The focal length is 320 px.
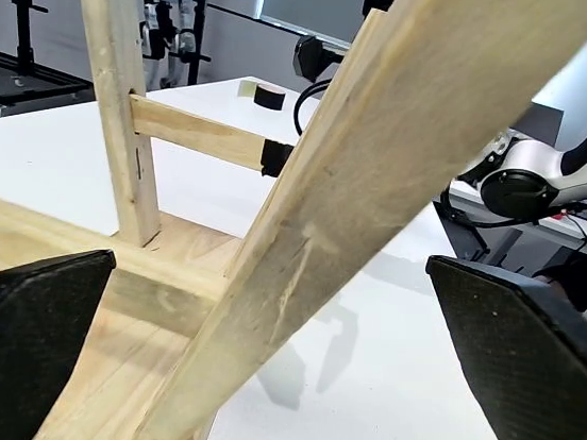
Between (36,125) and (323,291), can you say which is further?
(36,125)

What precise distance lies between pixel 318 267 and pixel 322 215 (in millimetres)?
15

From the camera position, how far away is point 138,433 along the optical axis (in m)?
0.151

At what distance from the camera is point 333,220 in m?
0.077

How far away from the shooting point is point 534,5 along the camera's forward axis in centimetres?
5.8

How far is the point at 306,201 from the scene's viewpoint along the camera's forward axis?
0.074 meters

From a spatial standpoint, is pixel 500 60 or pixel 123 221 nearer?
pixel 500 60

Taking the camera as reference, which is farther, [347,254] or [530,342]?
[347,254]

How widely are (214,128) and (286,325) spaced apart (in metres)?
0.196

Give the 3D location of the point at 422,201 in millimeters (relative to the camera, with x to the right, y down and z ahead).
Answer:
(30, -4, 76)

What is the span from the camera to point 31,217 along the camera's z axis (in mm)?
117

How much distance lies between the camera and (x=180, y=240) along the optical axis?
1.070 feet

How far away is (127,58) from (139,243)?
15.4 centimetres

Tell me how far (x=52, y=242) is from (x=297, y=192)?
0.096 meters

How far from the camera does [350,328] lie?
0.310 metres

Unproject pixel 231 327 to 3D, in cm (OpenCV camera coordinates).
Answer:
(-1.9, 3.4, 9.8)

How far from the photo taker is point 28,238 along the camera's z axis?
0.113 meters

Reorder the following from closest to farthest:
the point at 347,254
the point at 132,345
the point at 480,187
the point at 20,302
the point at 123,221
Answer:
the point at 20,302 → the point at 347,254 → the point at 132,345 → the point at 123,221 → the point at 480,187

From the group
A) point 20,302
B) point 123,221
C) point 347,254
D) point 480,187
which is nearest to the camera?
point 20,302

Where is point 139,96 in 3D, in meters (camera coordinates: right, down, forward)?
(-0.116, -0.094, 0.244)

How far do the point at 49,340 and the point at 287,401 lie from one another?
0.196 m

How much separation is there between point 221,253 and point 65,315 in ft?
0.841

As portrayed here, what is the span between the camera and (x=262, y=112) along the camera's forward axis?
3.113 ft
